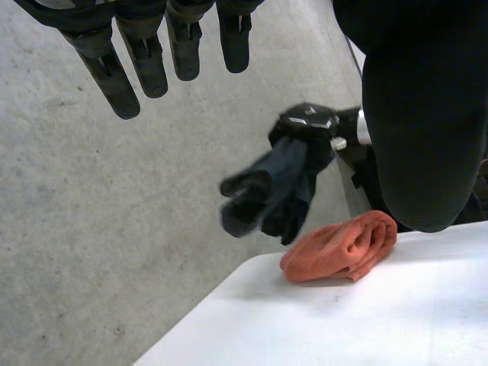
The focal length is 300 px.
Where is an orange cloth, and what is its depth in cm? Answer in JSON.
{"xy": [339, 247], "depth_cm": 53.3}
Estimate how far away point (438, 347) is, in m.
0.349
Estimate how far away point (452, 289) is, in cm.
42.6
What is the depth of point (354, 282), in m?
0.549
